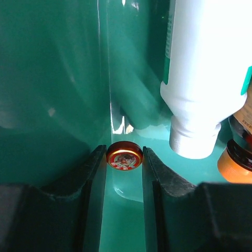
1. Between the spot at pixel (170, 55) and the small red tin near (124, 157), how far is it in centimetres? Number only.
7.2
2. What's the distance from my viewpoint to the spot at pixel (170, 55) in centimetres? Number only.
10.0
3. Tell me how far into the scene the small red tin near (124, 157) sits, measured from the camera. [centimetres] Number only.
14.0
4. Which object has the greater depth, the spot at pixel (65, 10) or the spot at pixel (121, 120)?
spot at pixel (121, 120)
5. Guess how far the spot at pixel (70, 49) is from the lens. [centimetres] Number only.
10.0
